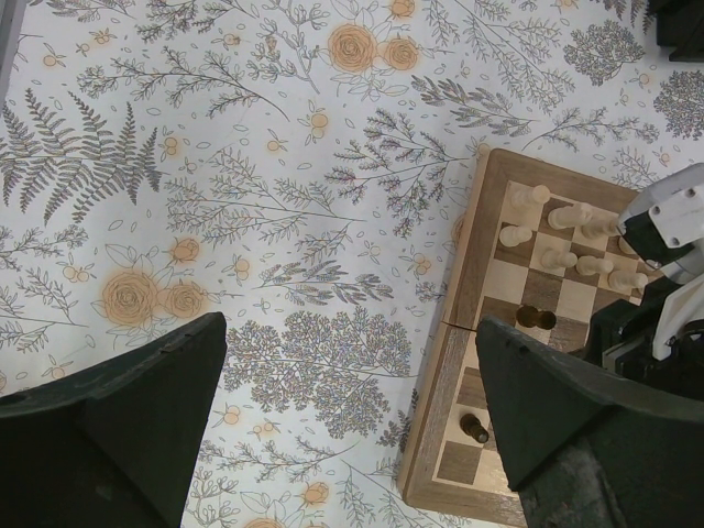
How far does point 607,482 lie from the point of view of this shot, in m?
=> 0.072
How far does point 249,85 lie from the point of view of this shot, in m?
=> 0.338
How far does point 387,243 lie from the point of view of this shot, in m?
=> 0.351
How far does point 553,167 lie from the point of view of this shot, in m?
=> 0.341
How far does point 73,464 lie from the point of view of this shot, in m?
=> 0.069
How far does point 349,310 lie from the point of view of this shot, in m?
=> 0.348
